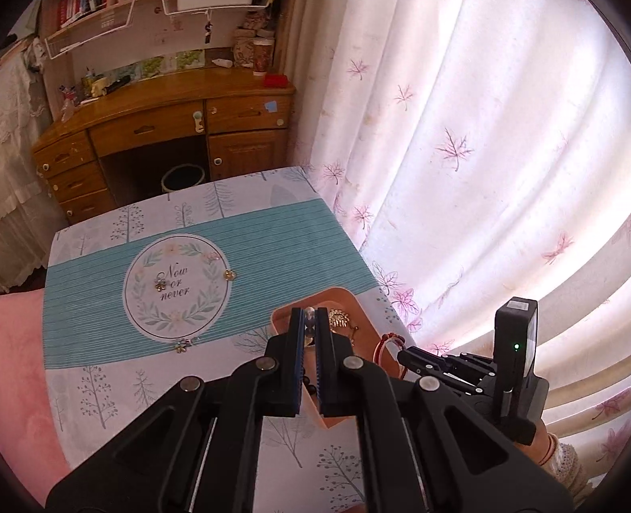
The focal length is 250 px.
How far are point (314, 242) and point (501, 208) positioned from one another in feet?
1.11

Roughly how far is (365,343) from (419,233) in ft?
0.75

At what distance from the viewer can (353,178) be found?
0.60m

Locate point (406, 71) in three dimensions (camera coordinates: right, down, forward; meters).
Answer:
(0.186, -0.370, 0.369)

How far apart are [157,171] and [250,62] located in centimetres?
71.2

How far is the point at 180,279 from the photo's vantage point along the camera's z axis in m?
0.37

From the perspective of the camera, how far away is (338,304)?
0.39 m

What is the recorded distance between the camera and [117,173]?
78.3 cm

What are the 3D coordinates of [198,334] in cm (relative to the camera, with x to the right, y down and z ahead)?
(-17.4, 11.9, 32.5)

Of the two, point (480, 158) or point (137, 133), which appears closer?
point (480, 158)

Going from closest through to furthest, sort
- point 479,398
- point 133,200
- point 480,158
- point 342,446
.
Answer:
point 479,398 < point 342,446 < point 480,158 < point 133,200

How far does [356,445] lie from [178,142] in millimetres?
1117

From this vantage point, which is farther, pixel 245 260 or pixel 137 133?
pixel 137 133

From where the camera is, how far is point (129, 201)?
3.122 feet

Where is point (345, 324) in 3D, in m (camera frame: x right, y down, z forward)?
(0.046, 0.104, 0.365)

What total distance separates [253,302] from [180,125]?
776 millimetres

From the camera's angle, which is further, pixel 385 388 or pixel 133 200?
pixel 133 200

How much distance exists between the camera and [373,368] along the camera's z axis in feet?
0.25

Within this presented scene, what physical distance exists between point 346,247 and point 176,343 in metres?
0.34

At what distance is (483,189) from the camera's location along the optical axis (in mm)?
312

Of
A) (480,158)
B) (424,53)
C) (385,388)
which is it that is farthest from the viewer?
(424,53)

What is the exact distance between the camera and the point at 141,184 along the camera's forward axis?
3.318 feet

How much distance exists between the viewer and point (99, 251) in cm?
35.3
